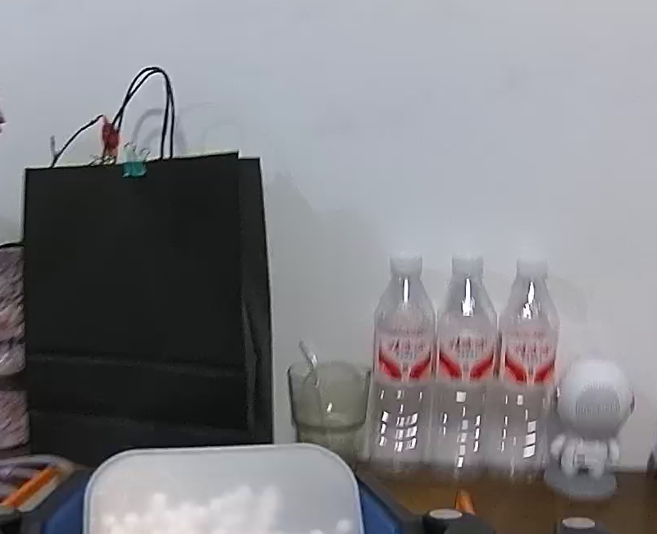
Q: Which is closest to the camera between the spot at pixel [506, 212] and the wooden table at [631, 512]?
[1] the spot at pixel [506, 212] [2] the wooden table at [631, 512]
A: 2
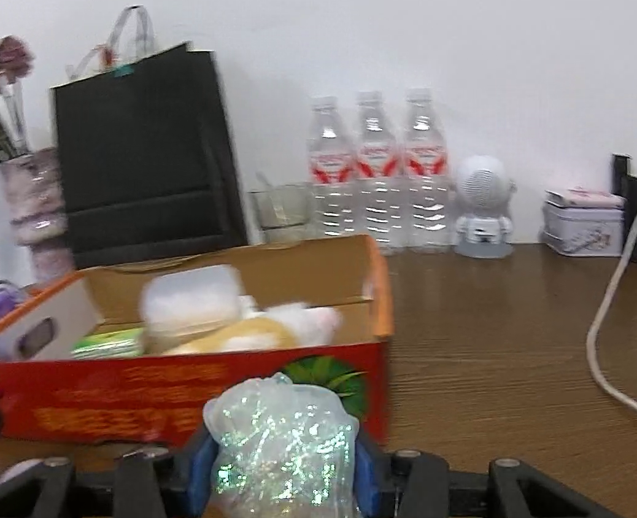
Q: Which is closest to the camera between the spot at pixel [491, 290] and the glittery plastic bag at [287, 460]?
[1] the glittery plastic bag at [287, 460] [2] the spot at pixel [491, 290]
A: 1
